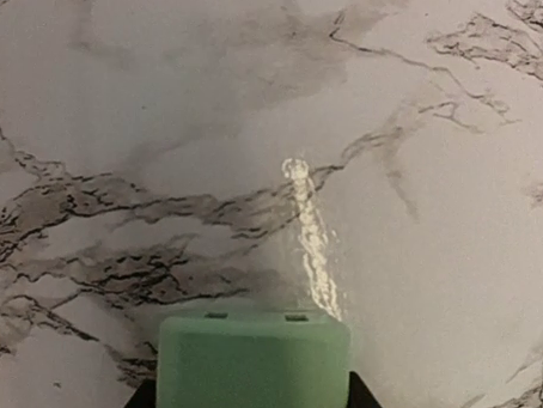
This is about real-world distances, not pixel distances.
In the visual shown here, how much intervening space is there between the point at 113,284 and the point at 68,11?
0.090 metres

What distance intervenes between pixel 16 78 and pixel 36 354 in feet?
0.287

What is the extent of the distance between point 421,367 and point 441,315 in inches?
0.62

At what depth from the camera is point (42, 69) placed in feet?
0.360

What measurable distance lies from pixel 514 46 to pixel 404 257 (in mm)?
84

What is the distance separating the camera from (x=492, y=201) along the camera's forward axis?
0.108 meters

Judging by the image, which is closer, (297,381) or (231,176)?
(297,381)

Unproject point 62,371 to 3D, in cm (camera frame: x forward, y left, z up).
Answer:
(9.8, 5.9, -4.9)

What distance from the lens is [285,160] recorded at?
108 mm

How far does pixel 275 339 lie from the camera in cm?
7.6

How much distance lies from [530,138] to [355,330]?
0.269 feet

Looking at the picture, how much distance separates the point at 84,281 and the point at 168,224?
0.029 m

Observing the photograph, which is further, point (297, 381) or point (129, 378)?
point (129, 378)

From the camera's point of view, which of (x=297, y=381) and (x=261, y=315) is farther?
(x=261, y=315)

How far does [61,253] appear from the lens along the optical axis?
0.337ft

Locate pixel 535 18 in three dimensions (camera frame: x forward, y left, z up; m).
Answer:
(0.118, -0.099, 0.067)

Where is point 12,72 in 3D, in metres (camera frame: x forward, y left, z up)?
(0.110, 0.085, 0.043)

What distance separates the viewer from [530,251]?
107 mm

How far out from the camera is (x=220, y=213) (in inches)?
4.16

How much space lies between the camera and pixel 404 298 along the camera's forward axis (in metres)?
0.104

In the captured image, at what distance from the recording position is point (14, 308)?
0.100m
